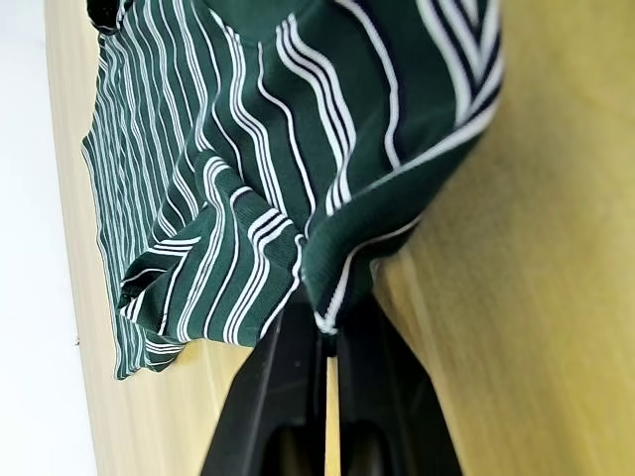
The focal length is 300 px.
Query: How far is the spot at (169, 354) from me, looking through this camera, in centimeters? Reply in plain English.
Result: In camera coordinates, the spot at (169, 354) has a depth of 21.3cm.
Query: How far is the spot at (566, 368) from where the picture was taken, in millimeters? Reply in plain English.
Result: Seen from the camera, the spot at (566, 368) lies at a depth of 65mm.
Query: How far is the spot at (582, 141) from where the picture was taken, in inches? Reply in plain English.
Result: The spot at (582, 141) has a depth from the camera of 2.4in.
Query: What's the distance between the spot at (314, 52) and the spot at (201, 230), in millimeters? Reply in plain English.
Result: The distance from the spot at (314, 52) to the spot at (201, 230) is 98mm.
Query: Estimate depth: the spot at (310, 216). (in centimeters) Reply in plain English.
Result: From the lens, the spot at (310, 216) is about 10.5cm away.
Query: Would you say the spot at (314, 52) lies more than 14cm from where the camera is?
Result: nope
